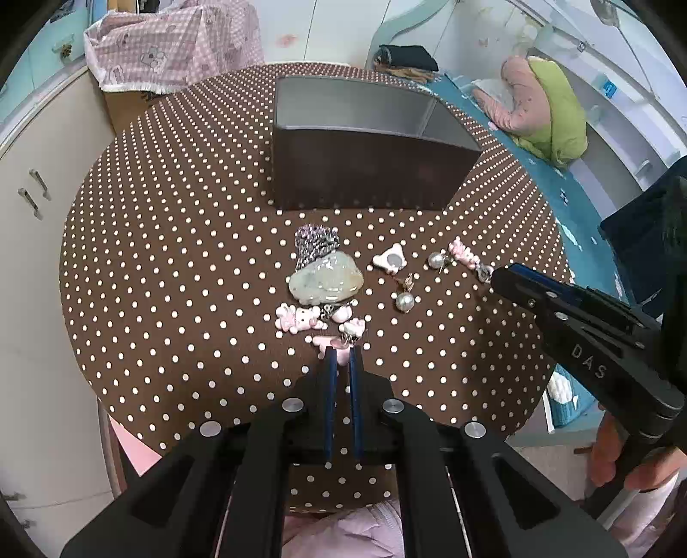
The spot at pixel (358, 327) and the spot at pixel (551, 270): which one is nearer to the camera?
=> The spot at pixel (358, 327).
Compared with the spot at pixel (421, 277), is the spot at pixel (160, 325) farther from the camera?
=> No.
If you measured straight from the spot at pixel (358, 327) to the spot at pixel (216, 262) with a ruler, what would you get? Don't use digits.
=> Ten centimetres.
